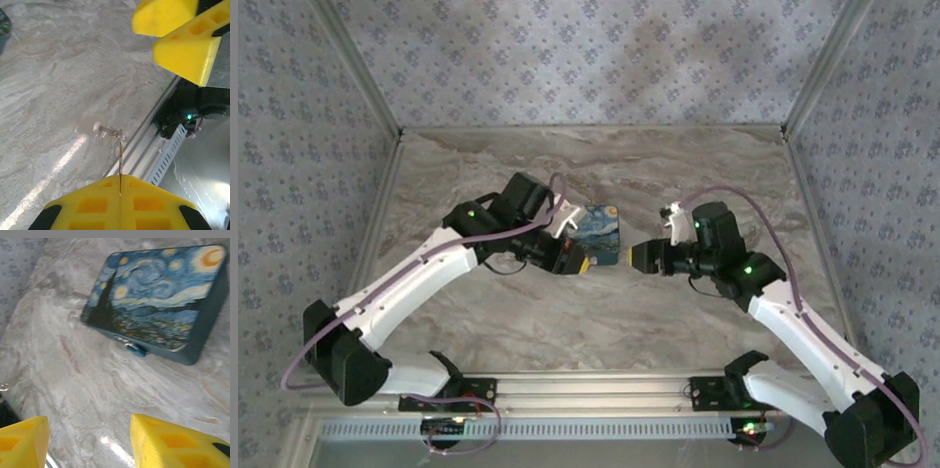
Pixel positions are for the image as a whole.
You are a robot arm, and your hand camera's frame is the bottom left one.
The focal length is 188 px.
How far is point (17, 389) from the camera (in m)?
0.504
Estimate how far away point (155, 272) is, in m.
0.240
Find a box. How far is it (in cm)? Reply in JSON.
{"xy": [158, 295], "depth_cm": 22.7}
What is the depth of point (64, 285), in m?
0.503
